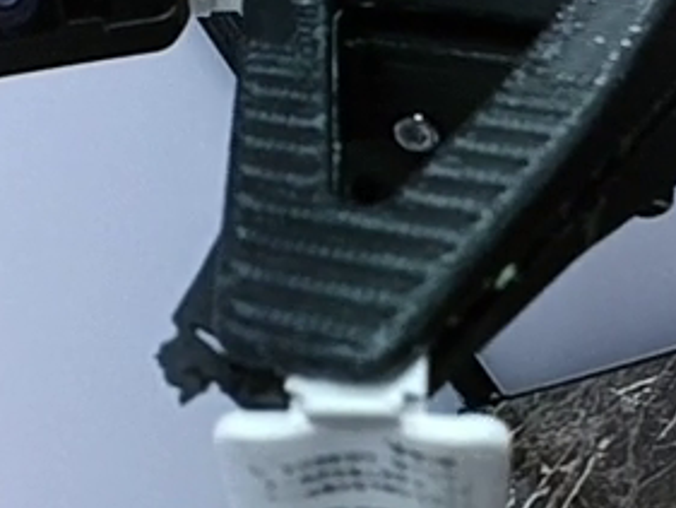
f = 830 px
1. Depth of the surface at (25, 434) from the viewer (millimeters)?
604 mm.
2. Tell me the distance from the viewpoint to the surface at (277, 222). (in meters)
0.068 m.
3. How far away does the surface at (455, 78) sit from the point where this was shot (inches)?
4.2 in.
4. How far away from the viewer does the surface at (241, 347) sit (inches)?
2.5 in.
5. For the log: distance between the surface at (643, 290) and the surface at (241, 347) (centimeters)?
75.1 cm.
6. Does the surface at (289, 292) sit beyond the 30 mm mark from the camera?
Yes.
